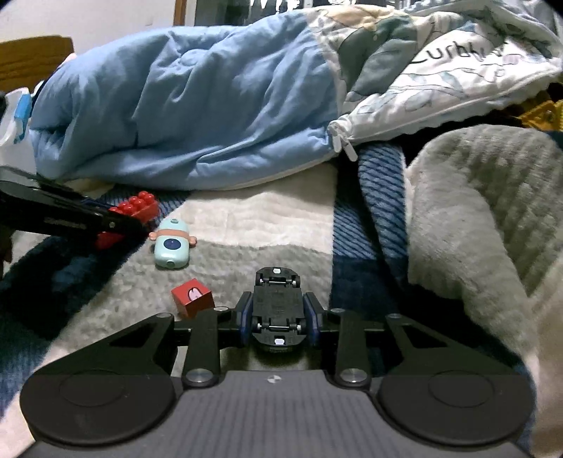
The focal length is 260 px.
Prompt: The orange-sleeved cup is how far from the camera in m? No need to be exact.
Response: not in this picture

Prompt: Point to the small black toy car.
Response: (x=278, y=303)

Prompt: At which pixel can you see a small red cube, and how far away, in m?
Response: (x=193, y=298), 0.15 m

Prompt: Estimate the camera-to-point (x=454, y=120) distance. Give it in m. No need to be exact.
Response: 0.20

